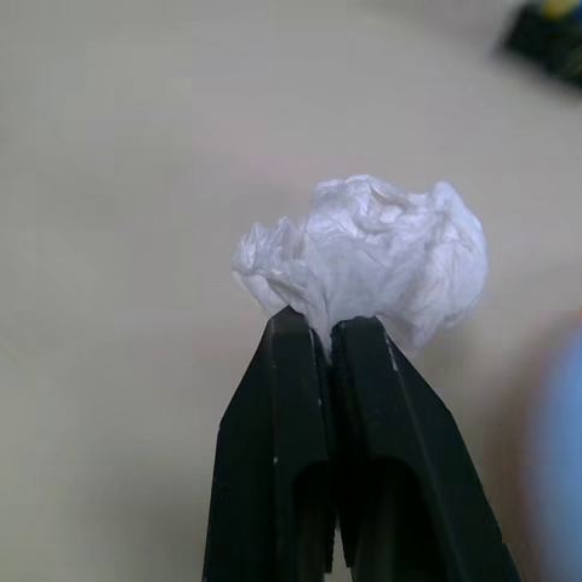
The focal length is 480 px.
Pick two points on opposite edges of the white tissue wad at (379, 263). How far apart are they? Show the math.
Real size ~ 5.6 cm
Opposite edges: (233, 262), (486, 265)
Size in the image = sqrt((486 - 233)**2 + (265 - 262)**2) = 253 px
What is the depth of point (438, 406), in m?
0.067
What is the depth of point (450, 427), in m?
0.064
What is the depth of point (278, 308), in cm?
9.2
